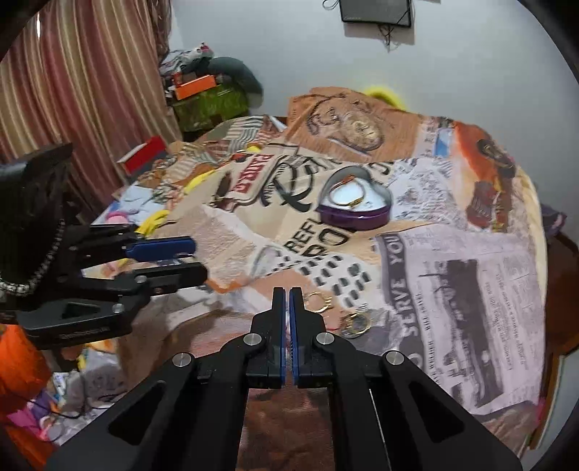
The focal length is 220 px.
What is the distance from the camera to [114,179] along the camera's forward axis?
1292mm

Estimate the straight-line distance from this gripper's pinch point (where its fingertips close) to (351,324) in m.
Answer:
0.079

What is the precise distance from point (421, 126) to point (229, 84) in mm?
1358

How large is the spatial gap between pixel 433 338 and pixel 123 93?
2018mm

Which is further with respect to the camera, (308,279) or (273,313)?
(308,279)

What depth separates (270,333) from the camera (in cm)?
8.4

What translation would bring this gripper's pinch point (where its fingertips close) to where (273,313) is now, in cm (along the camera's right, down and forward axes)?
(-0.5, -0.4, -3.3)

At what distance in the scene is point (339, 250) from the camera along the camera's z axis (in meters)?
0.232

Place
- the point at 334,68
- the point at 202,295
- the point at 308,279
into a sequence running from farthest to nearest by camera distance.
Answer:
the point at 334,68, the point at 202,295, the point at 308,279

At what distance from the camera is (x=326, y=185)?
0.309 meters

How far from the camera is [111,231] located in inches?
6.01

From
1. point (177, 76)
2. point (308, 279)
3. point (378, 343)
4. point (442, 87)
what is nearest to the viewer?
point (378, 343)

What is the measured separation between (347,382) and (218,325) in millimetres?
144

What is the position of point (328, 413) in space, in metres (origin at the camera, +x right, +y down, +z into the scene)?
(0.030, 0.112, 0.110)

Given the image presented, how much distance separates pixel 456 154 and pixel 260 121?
2.800ft

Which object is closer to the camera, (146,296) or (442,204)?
(146,296)

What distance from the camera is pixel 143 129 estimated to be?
1.366 metres

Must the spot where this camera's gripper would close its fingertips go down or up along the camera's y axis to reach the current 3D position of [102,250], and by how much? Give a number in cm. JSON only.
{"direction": "up", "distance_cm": 2.8}

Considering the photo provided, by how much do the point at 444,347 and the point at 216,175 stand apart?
0.451 meters

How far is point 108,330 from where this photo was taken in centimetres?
8.4

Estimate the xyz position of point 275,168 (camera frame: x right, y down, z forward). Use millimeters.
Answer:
(-12, -127, 385)

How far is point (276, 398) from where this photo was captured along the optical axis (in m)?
0.123

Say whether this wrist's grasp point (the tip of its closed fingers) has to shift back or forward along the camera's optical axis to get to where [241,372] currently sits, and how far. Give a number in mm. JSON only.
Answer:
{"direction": "back", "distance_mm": 67}

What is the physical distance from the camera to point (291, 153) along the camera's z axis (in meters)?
0.543

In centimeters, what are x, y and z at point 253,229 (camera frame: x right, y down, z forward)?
(-4.1, -1.5, 31.7)

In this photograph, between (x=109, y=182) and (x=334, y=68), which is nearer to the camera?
(x=334, y=68)

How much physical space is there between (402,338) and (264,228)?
0.745ft
